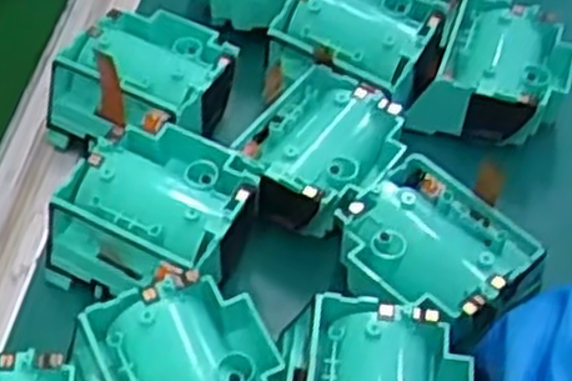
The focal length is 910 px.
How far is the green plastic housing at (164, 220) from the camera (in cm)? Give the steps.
Opposite edges: (50, 209), (253, 209)
Physical size ≈ 9.1 cm
Size in pixels = 253 - 50 = 203 px
Depth = focal length · physical size / size in pixels = 910 · 9.1 / 203 = 40.8 cm
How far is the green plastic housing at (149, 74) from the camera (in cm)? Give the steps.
Opposite edges: (50, 77), (234, 75)
Physical size ≈ 9.3 cm
Size in pixels = √((234 - 50)² + (77 - 75)²) = 184 px
Depth = focal length · physical size / size in pixels = 910 · 9.3 / 184 = 46.0 cm
